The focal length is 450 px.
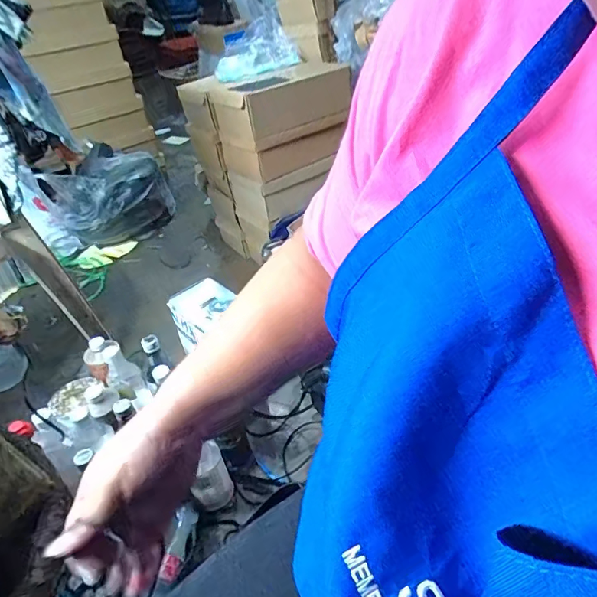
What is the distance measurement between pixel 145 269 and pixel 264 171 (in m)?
0.585

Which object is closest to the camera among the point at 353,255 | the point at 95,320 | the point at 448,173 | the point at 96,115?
the point at 448,173

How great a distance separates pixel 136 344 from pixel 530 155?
3.727ft

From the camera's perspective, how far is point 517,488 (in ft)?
0.516

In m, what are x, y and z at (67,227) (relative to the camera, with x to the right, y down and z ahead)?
(-0.761, -0.233, 1.491)

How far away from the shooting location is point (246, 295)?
0.387 m

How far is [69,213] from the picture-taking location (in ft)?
4.738

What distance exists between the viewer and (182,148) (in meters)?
2.235

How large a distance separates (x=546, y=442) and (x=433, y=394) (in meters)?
0.039

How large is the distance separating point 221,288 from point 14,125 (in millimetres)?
466

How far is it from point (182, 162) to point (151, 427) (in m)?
1.942

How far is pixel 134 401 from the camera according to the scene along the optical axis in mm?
904

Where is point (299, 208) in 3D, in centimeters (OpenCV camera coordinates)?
(0.3, -23.9, 120.3)

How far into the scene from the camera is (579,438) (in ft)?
0.481

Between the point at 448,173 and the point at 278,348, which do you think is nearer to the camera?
the point at 448,173

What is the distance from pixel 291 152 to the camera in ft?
3.690

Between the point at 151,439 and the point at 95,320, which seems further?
the point at 95,320

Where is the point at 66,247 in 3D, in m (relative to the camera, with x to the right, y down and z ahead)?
(-0.773, -0.170, 1.510)

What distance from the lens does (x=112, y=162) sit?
151.7cm

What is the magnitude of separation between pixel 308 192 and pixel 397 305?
1046 millimetres

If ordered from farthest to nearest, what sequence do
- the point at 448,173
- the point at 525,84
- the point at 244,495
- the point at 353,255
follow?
the point at 244,495 → the point at 353,255 → the point at 448,173 → the point at 525,84

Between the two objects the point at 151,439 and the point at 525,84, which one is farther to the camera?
the point at 151,439

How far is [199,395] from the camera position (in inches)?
14.14
